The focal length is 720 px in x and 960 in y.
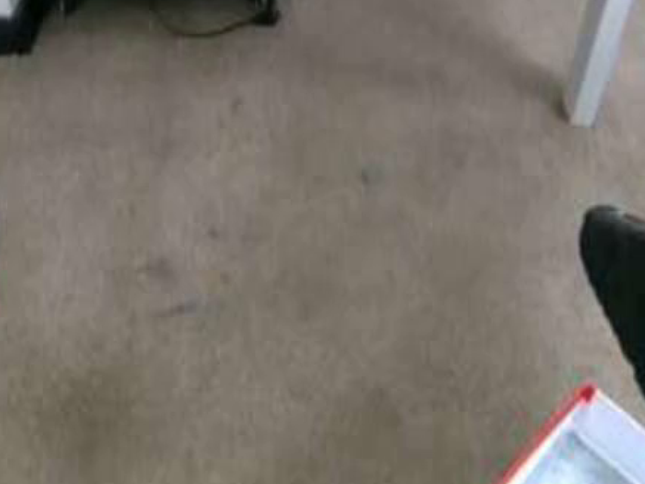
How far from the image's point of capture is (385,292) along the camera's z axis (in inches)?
32.12

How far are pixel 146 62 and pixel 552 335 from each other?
23.67 inches

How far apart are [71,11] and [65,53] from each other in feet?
0.299

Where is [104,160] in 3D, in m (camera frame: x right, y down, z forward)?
(-0.282, -0.079, 0.899)

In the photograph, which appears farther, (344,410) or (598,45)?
(598,45)

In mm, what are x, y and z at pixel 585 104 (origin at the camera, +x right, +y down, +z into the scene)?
(337, -136, 979)

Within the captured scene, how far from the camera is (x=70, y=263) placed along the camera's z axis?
80.3 centimetres

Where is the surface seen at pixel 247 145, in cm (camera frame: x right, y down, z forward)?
(-10.0, -9.5, 93.2)

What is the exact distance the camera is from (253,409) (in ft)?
2.362

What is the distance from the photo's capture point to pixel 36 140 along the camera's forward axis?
0.908 meters

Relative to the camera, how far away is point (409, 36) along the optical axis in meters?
1.089

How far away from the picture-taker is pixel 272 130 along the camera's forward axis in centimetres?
95.0

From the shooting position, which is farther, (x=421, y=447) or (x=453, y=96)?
(x=453, y=96)

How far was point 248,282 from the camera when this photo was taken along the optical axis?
2.651 ft

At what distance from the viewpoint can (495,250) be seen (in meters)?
0.863

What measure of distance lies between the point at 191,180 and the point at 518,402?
16.59 inches

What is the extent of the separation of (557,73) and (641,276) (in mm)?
1001

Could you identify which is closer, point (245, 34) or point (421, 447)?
point (421, 447)

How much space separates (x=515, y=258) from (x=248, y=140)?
0.343 metres

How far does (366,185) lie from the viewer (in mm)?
909

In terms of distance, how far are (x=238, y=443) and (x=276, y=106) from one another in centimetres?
39.9
